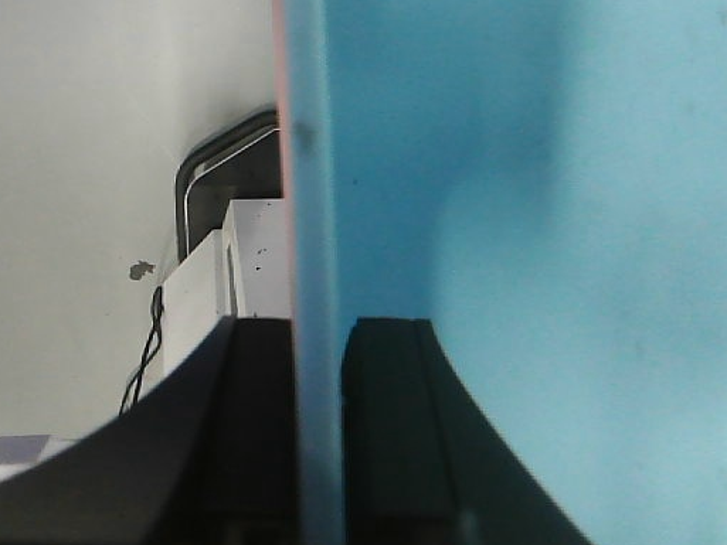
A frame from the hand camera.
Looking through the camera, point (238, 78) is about 40.3 inches away.
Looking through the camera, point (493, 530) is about 2.8 inches away.
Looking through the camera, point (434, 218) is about 6.7 inches away.
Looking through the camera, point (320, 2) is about 5.8 inches away.
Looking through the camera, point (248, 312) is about 32.0 inches away.
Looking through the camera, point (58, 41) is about 34.6 inches away.
